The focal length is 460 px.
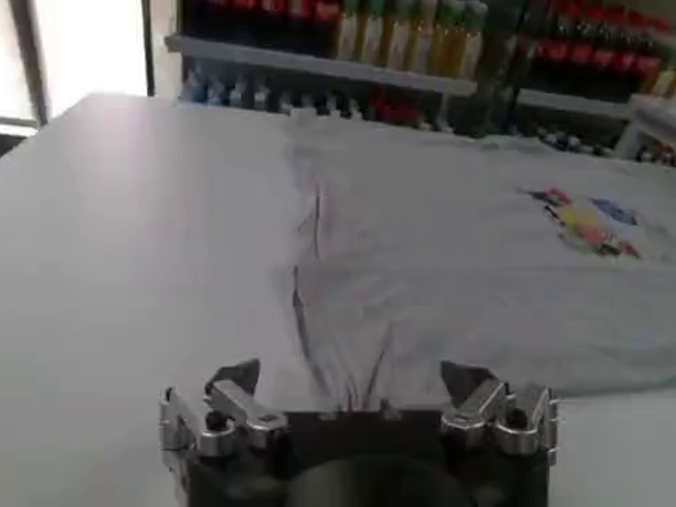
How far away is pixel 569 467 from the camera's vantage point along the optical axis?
0.234 m

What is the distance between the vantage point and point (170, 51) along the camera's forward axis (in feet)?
4.084

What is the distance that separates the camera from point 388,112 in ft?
4.534

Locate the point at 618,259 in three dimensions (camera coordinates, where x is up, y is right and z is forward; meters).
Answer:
(-0.006, 0.264, 0.433)

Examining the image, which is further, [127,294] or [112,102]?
[112,102]

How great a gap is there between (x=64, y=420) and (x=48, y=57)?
206.9 cm

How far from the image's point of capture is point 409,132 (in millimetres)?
636

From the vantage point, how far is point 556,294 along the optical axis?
14.39 inches

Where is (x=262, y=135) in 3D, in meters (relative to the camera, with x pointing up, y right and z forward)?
(0.143, -0.092, 0.550)

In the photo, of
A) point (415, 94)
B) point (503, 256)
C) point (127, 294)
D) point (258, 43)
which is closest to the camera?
point (127, 294)

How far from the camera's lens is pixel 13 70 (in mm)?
1796

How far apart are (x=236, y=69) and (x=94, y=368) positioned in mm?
1378

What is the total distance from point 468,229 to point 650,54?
1.364 metres

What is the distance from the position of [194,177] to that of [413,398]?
296mm

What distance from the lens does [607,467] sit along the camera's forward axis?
239 mm

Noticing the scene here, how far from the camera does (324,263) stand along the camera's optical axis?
13.67 inches

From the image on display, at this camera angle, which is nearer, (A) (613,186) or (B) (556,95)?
(A) (613,186)

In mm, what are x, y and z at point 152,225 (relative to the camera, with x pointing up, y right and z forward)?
(22, -146, 353)

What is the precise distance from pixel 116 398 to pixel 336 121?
0.487m

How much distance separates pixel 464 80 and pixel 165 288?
1.281 m

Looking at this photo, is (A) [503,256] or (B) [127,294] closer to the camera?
(B) [127,294]

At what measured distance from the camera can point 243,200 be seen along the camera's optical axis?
0.411 metres

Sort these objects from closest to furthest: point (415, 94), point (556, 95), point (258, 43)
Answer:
1. point (258, 43)
2. point (556, 95)
3. point (415, 94)
